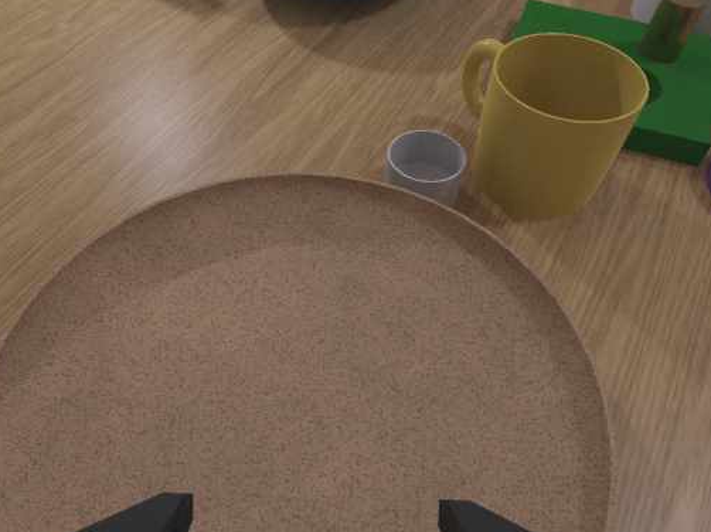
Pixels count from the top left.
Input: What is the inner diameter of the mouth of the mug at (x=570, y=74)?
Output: approx. 7.0 cm
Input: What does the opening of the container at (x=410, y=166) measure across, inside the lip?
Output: approx. 3.8 cm
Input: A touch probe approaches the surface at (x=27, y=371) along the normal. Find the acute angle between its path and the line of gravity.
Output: approx. 31°
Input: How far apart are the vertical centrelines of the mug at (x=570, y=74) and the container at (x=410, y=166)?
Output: approx. 6.6 cm
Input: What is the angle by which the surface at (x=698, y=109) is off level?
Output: approx. 0°
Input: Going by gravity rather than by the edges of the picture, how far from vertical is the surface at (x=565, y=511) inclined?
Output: approx. 63°
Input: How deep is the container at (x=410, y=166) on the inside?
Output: approx. 2.2 cm
